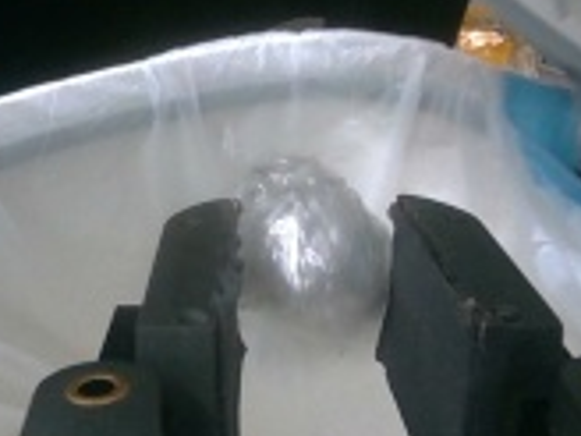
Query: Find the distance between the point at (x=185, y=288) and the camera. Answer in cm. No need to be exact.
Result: 8 cm
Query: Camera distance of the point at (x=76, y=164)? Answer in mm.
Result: 214 mm
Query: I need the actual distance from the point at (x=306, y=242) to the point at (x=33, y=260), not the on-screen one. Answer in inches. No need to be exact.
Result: 5 in
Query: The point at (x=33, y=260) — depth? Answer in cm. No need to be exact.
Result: 22 cm
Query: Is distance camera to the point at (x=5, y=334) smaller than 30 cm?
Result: Yes
